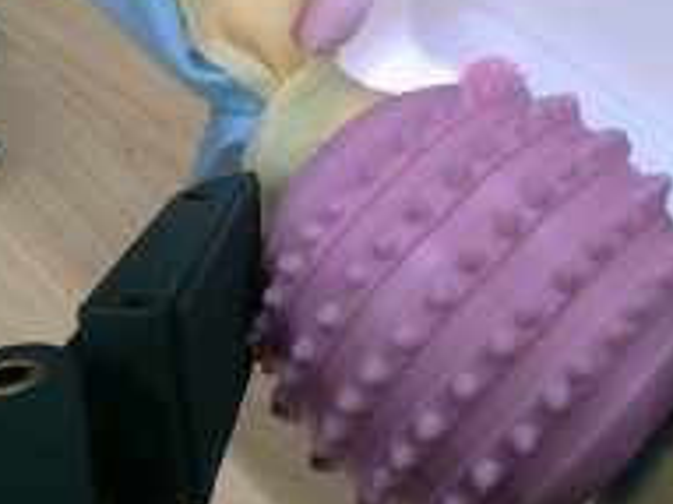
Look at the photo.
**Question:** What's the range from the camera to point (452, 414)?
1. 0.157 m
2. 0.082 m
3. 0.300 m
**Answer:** 2. 0.082 m

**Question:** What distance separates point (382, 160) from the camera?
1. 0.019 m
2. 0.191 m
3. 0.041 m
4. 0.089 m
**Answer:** 4. 0.089 m

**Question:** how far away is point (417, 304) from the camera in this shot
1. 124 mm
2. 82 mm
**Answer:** 2. 82 mm

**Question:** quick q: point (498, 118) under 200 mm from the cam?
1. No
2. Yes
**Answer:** 2. Yes

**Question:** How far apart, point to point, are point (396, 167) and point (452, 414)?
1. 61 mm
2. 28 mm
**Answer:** 2. 28 mm

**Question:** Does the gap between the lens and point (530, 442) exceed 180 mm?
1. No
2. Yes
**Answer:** 1. No

